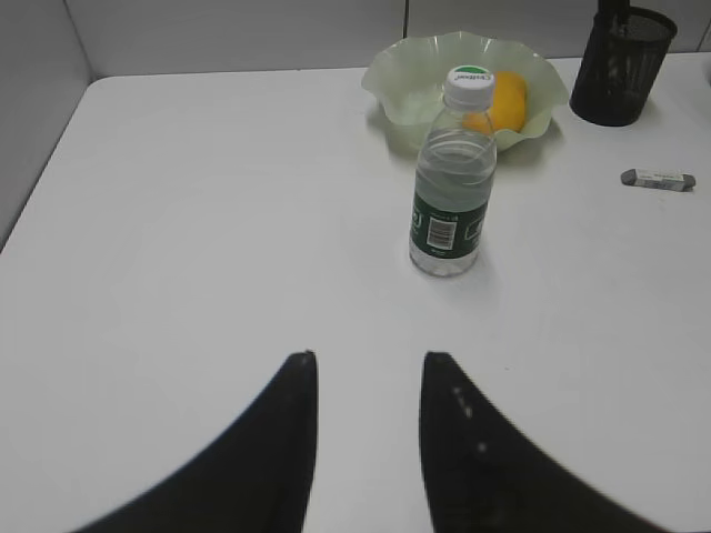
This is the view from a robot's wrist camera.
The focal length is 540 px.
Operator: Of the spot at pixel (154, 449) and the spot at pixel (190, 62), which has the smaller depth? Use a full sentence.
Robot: For the spot at pixel (154, 449) versus the spot at pixel (190, 62), closer to the camera is the spot at pixel (154, 449).
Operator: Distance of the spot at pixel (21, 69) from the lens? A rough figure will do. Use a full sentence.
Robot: Along the camera's viewing axis, the spot at pixel (21, 69) is 21 in out.
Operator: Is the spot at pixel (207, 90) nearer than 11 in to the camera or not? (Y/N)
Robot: N
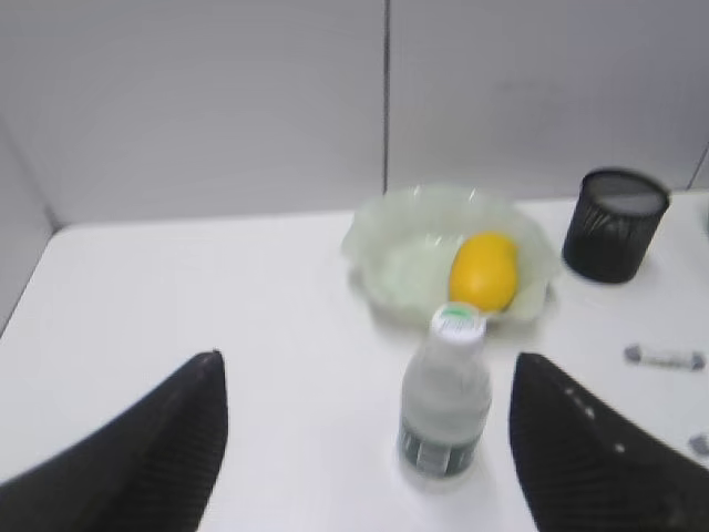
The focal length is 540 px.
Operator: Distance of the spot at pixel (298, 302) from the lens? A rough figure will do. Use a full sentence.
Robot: Along the camera's viewing axis, the spot at pixel (298, 302) is 22 in out.
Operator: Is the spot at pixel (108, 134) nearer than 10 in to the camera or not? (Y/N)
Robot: N
